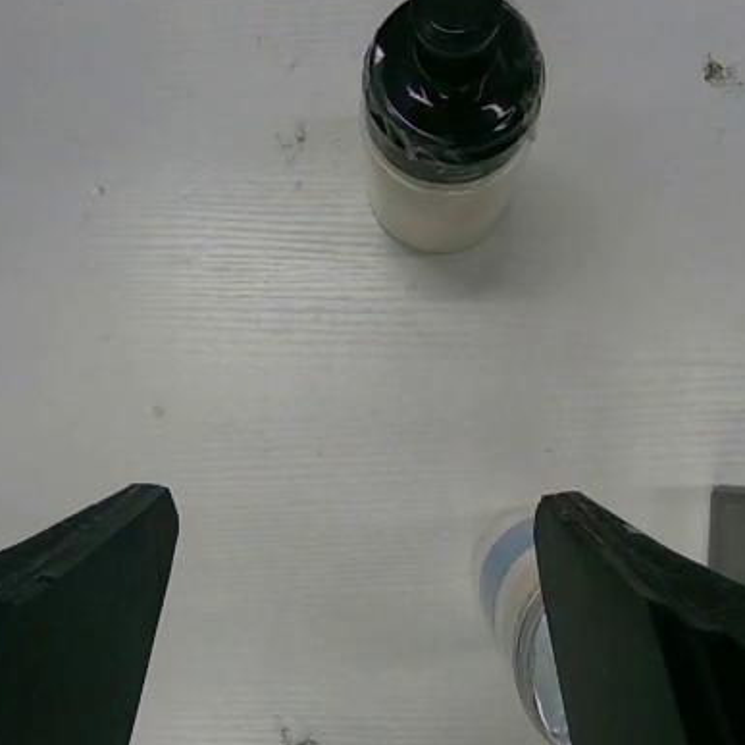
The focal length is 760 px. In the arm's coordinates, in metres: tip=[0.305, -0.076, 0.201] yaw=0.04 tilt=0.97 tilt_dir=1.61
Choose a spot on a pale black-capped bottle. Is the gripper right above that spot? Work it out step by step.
Pale black-capped bottle: pixel (453, 77)
Going straight down, the gripper lands at: (367, 493)
Error right in the picture: about 0.026 m
Error up in the picture: about 0.122 m
Picture right, in the arm's axes = (cos(yaw), sin(yaw)) = (cos(0.04), sin(0.04)) = (0.999, 0.040)
Picture up, in the arm's axes = (-sin(yaw), cos(yaw)) = (-0.040, 0.999)
Move = error right * picture right + error up * picture up = 0.026 * (0.999, 0.040) + 0.122 * (-0.040, 0.999) = (0.021, 0.123) m
New position = tip + move = (0.305, -0.076) + (0.021, 0.123) = (0.326, 0.047) m
Distance to move = sqrt(0.021^2 + 0.123^2) = 0.125 m
Lined up (within 0.02 m)? 0.125 >= 0.02, so no
